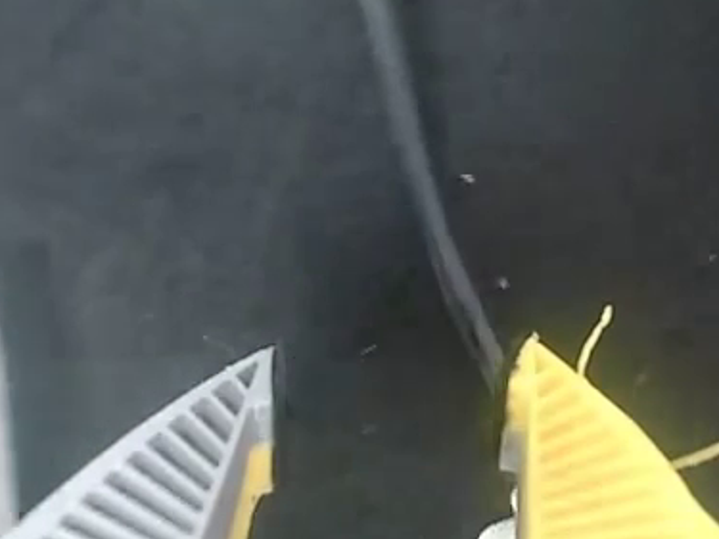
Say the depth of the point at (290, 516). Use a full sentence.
The z-distance from the camera to the point at (290, 516) is 14.3 centimetres.
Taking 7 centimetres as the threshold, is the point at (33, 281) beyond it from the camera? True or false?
true
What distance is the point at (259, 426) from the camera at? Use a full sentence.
From the lens, the point at (259, 426) is about 11.1 centimetres away.
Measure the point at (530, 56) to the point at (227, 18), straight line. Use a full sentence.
The distance separating the point at (530, 56) and the point at (227, 18) is roughly 4.1 centimetres.
